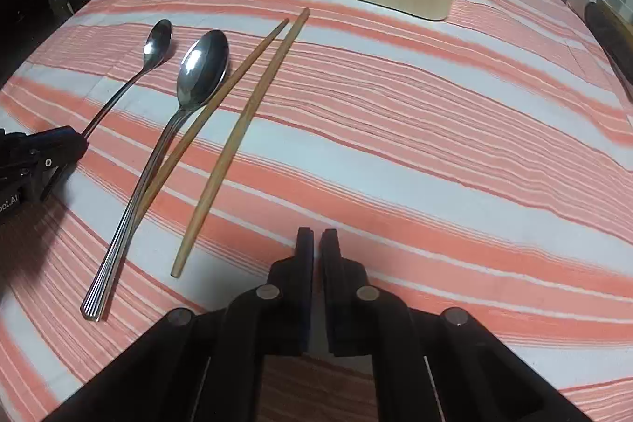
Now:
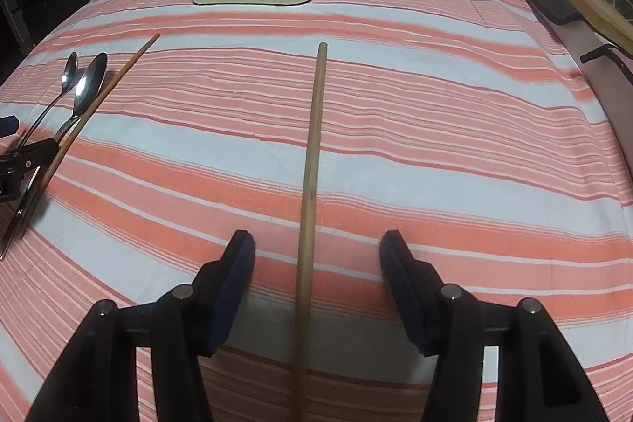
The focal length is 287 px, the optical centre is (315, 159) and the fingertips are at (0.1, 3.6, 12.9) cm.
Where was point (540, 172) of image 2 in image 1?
[626, 229]
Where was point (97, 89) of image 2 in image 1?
[219, 76]
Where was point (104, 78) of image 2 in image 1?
[228, 62]
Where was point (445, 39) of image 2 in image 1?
[564, 92]
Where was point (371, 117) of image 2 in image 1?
[539, 172]
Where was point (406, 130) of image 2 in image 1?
[559, 186]
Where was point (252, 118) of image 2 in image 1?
[448, 156]
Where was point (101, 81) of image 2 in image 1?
[225, 66]
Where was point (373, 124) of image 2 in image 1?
[541, 179]
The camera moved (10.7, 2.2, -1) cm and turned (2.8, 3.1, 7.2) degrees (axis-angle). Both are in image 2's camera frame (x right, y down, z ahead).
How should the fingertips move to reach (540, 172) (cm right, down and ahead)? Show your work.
Match in image 1: (626, 229)
Lens distortion: too large to triangulate
Depth ≈ 13.7 cm
Right of the camera ≈ 13.8 cm
Down from the camera ≈ 0.8 cm
Offset = (right, down, depth) − fingertips = (13.8, 0.8, 13.7) − (0.1, 3.6, 12.9) = (13.7, -2.8, 0.8) cm
Between the fingers? no
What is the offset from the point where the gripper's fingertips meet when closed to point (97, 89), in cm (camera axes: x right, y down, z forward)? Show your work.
Match in image 1: (219, 76)
Lens distortion: too large to triangulate
Depth ≈ 18.8 cm
Right of the camera ≈ -18.8 cm
Down from the camera ≈ -6.0 cm
Offset = (right, down, depth) − fingertips = (-18.8, -6.0, 18.8) − (0.1, 3.6, 12.9) = (-18.9, -9.6, 5.9) cm
Between the fingers? no
